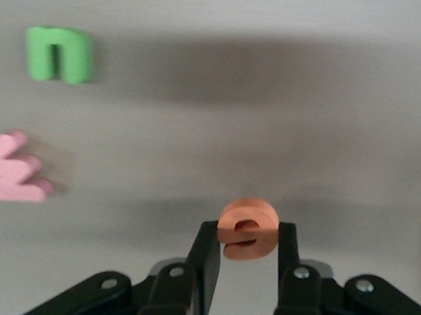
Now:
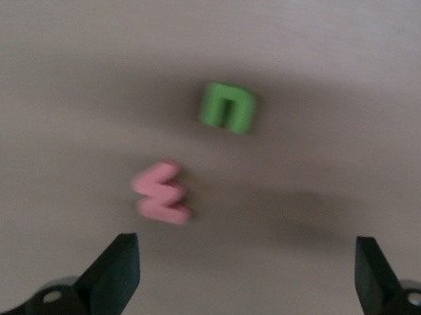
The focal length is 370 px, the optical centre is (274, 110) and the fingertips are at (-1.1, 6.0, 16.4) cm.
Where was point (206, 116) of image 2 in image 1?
[33, 69]
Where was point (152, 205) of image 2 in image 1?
[6, 185]
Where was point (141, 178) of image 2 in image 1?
out of view
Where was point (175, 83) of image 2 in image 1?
out of view
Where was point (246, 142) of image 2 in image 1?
[93, 93]
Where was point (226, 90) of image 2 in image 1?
[46, 34]
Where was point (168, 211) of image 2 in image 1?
[26, 189]
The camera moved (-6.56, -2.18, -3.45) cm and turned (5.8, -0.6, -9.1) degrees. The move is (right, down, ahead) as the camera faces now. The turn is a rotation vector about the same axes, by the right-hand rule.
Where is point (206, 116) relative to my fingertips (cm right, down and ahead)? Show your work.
In image 1: (33, 69)
Lens distortion: small
Without the rotation = (33, 69) rotated by (-5.8, 0.6, 9.1) degrees = (47, 70)
Shift in x = 47 - 206 = -159 px
Pixels from centre = 47 - 274 = -227 px
Depth = (focal length × move right - pixels from centre × move ahead) / shift = (370 × (-6.56) - (-227) × (-3.45)) / (-159) = (-2427.2 - 783.15) / (-159) = -3210.35 / (-159) = 20.2 cm
Right of the camera = (x - centre x) × depth / focal length = (206 - 274) × 20.2 / 370 = -3.7 cm
Down from the camera = (y - centre y) × depth / focal length = (116 - 110) × 20.2 / 370 = 0.3 cm
Offset = (right, down, depth) - fingertips = (-3.7, 0.3, 20.2) - (-1.1, 6.0, 16.4) = (-2.6, -5.7, 3.8) cm
Would the fingertips close on that exact spot? no
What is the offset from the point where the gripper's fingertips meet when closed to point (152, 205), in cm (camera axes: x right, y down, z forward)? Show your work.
In image 1: (6, 185)
Lens distortion: small
Without the rotation = (6, 185) rotated by (-5.8, 0.6, 9.1) degrees = (-5, 180)
Shift in x = -5 - 152 = -157 px
Pixels from centre = -5 - 274 = -279 px
Depth = (focal length × move right - pixels from centre × move ahead) / shift = (370 × (-6.56) - (-279) × (-3.45)) / (-157) = (-2427.2 - 962.55) / (-157) = -3389.75 / (-157) = 21.6 cm
Right of the camera = (x - centre x) × depth / focal length = (152 - 274) × 21.6 / 370 = -7.1 cm
Down from the camera = (y - centre y) × depth / focal length = (205 - 110) × 21.6 / 370 = 5.5 cm
Offset = (right, down, depth) - fingertips = (-7.1, 5.5, 21.6) - (-1.1, 6.0, 16.4) = (-6.0, -0.5, 5.2) cm
Would the fingertips close on that exact spot? no
